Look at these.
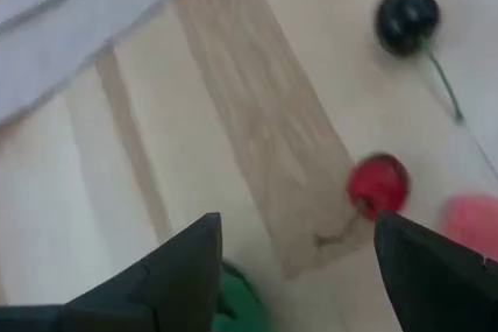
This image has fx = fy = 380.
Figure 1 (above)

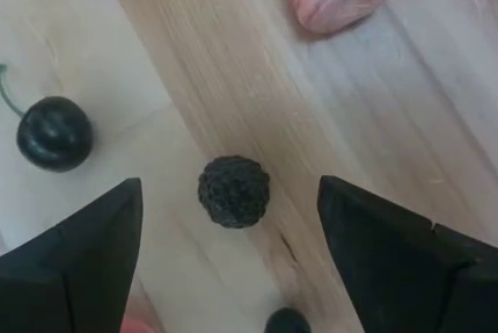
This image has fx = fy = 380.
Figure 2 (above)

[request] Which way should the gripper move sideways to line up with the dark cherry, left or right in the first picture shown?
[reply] right
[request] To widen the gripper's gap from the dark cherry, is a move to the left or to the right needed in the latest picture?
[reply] right
